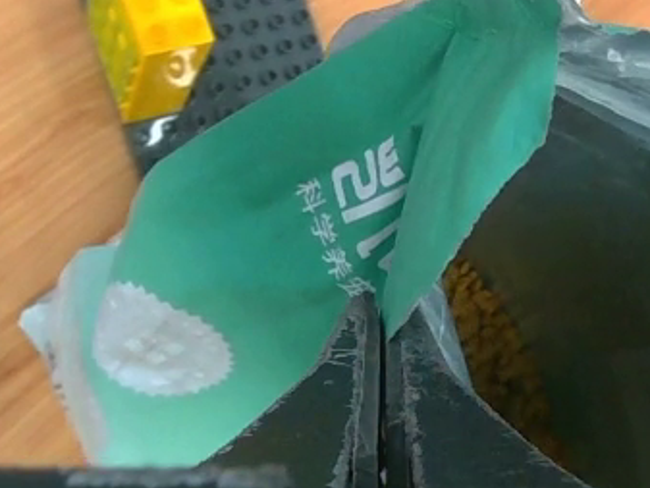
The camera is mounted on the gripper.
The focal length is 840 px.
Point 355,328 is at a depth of 5 inches.
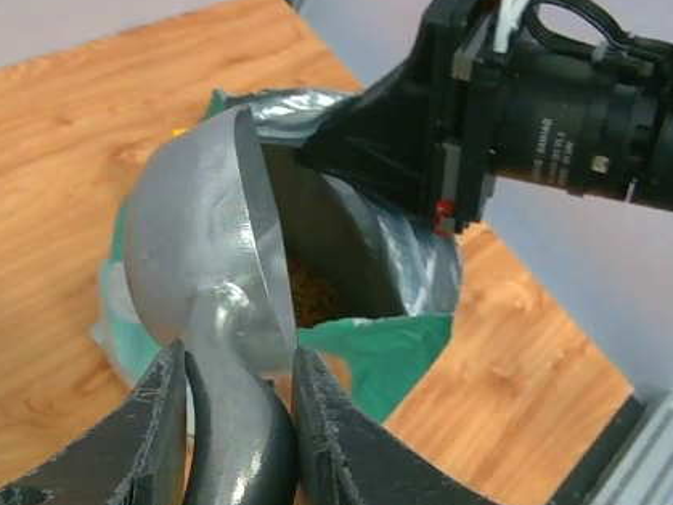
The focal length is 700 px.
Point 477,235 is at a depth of 36 inches.
